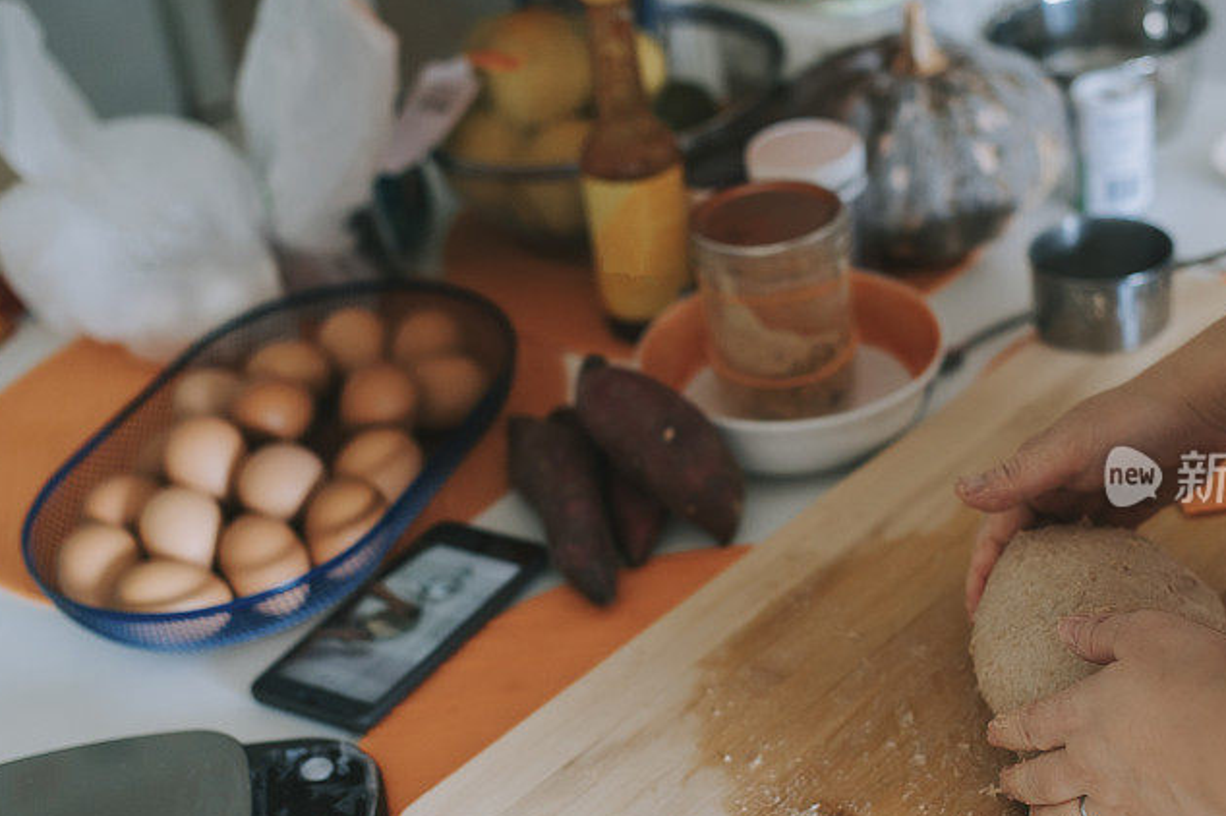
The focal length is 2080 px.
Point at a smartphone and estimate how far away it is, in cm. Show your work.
Location: (401, 627)
Endpoints: (285, 708), (528, 542)
Span in pixels = sqrt((528 - 285)**2 + (708 - 542)**2) = 294 px
Physical span ~ 14.6 cm
Distance = focal length * physical span / span in pixels = 2080 * 14.6 / 294 = 103.3 cm
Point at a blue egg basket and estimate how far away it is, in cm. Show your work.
Location: (157, 420)
Endpoints: (53, 602), (505, 316)
Span in pixels = sqrt((505 - 53)**2 + (602 - 316)**2) = 535 px
Physical span ~ 28.1 cm
Distance = focal length * physical span / span in pixels = 2080 * 28.1 / 535 = 109.2 cm
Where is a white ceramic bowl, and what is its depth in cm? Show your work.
Location: (832, 434)
Endpoints: (646, 372), (936, 372)
Span in pixels = 936 - 646 = 290 px
Physical span ~ 16.0 cm
Distance = focal length * physical span / span in pixels = 2080 * 16.0 / 290 = 114.8 cm
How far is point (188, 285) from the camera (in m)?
1.218
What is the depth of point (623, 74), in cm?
114.4
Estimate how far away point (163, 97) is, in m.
1.433
